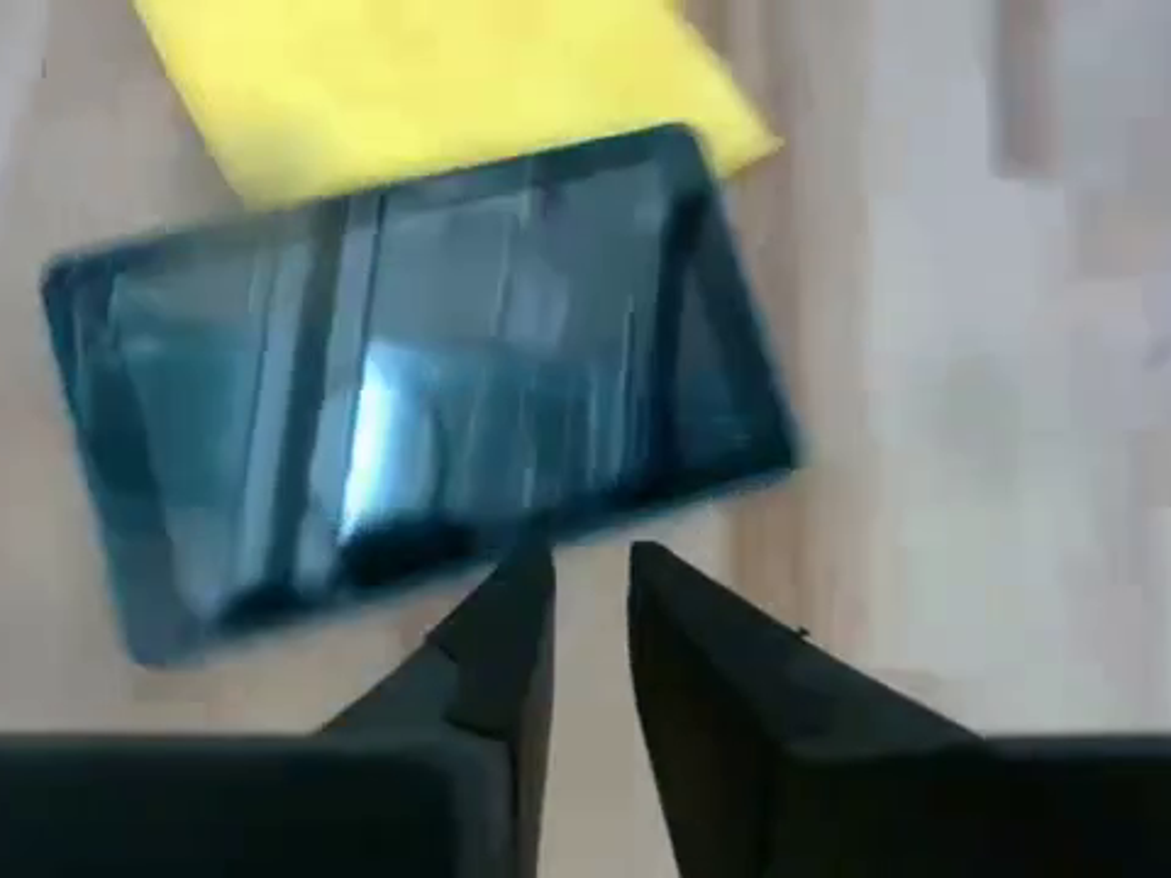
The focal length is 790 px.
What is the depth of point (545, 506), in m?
0.22
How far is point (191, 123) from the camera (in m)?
0.24
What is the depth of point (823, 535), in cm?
23.0
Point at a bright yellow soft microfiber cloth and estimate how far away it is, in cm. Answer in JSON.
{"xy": [352, 93], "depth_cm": 24.2}
